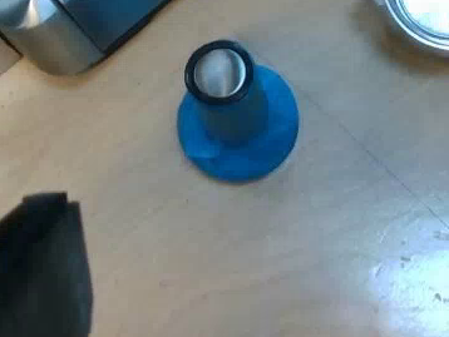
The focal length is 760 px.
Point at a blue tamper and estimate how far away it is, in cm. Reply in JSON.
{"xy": [238, 112], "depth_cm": 26.4}
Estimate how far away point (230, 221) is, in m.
0.311
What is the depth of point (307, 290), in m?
0.300
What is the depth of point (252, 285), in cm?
30.2
